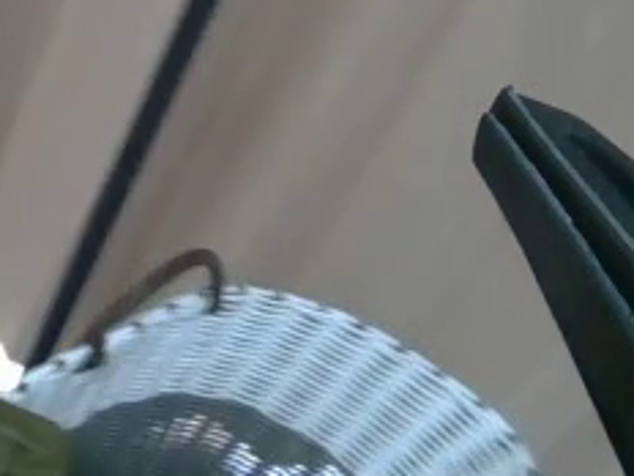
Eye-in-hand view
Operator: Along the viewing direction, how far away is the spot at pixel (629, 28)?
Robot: 0.915 m.
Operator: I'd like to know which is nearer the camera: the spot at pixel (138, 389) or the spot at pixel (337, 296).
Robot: The spot at pixel (138, 389).
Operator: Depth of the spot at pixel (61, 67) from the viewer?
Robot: 0.875 m.
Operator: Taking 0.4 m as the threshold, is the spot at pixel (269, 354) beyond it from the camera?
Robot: Yes.
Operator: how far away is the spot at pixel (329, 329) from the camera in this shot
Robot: 0.846 m.
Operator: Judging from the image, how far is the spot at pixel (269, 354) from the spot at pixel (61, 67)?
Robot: 0.353 m.
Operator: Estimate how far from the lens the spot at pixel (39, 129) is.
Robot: 0.927 m.
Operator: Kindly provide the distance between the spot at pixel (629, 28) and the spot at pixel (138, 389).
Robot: 0.571 m.
